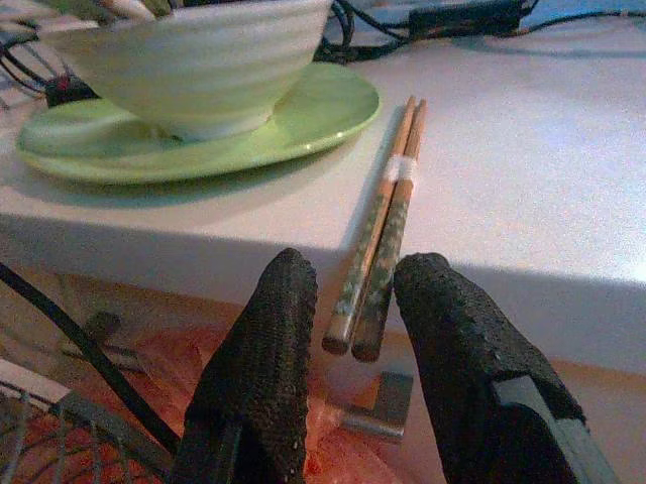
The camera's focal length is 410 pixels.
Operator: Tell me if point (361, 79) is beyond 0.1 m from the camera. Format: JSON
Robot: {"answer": true}
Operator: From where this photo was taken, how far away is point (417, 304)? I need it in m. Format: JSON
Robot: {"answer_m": 0.087}
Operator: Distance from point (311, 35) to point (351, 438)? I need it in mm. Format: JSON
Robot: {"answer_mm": 218}
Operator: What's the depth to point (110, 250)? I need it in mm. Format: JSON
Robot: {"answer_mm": 187}
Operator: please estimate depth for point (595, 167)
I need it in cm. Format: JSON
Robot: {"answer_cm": 18.7}
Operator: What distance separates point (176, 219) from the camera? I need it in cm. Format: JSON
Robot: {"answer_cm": 17.9}
